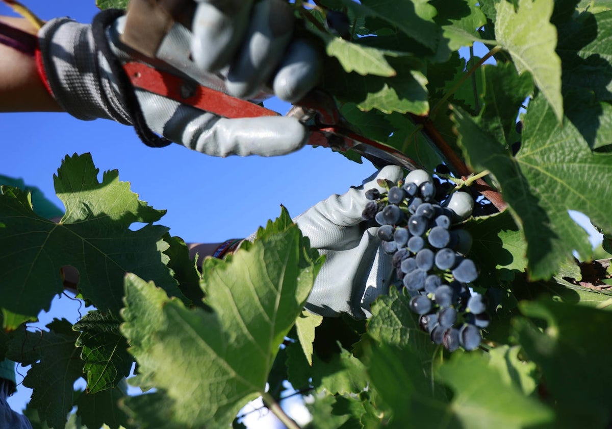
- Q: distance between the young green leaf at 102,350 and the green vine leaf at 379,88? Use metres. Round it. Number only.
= 0.28
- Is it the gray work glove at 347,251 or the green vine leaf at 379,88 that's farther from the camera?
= gray work glove
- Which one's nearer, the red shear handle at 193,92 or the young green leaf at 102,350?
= red shear handle
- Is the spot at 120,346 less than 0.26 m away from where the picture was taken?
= no
